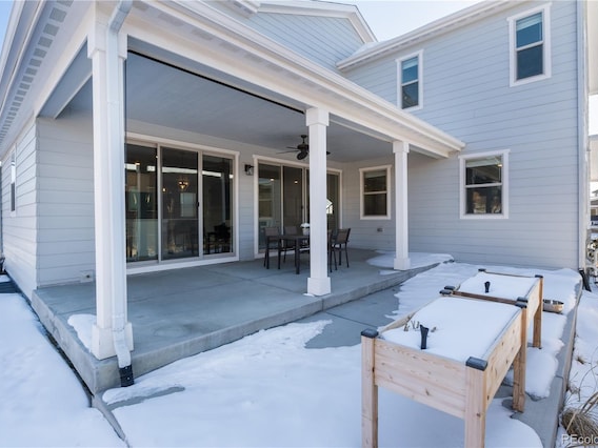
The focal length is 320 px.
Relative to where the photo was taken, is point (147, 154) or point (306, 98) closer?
point (306, 98)

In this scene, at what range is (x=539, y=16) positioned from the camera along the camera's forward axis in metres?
6.24

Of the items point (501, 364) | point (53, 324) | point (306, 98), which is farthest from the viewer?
point (306, 98)

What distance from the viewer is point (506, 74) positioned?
21.6 ft

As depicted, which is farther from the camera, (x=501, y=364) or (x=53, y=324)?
(x=53, y=324)

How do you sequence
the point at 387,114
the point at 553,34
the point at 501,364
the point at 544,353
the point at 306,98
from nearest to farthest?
the point at 501,364
the point at 544,353
the point at 306,98
the point at 387,114
the point at 553,34

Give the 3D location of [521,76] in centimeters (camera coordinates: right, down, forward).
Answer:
(436, -290, 645)

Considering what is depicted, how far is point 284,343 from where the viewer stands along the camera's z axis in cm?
288

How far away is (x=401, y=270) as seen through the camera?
573 cm

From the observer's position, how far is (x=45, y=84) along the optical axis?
3402 mm

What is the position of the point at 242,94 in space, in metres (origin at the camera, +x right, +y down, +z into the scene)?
(-0.69, -1.58, 3.94)

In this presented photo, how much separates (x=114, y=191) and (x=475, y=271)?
5936mm

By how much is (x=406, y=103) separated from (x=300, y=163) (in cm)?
302

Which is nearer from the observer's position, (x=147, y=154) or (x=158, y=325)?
(x=158, y=325)

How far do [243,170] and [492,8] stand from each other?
5.96 metres

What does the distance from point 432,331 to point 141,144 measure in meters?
5.23

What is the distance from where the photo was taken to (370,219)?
8.72m

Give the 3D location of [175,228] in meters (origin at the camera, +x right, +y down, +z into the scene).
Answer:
(-2.19, 0.08, 5.69)

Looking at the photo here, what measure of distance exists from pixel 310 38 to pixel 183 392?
8.54 meters

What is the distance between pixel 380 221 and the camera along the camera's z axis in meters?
8.53

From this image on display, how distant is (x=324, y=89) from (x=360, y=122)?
1079mm

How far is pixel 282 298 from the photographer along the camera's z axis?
3850 millimetres

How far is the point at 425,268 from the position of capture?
20.3 ft
